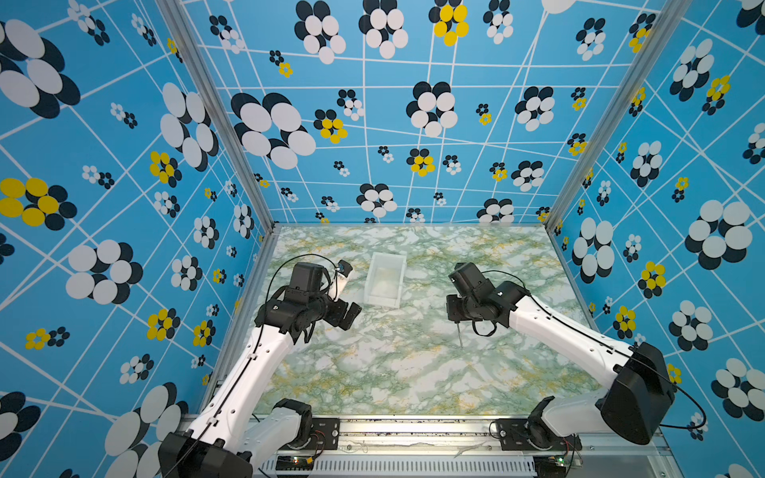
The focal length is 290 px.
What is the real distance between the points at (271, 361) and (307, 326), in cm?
9.9
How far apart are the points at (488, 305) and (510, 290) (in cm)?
5.4
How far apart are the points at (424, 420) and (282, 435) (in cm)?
37.5
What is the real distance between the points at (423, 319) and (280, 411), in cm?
48.6
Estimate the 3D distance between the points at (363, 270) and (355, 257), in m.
0.073
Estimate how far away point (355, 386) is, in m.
0.830
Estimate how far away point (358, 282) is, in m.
1.050
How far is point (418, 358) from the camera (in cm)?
88.0
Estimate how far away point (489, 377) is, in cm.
84.4
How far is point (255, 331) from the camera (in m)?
0.501
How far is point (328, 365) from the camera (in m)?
0.868
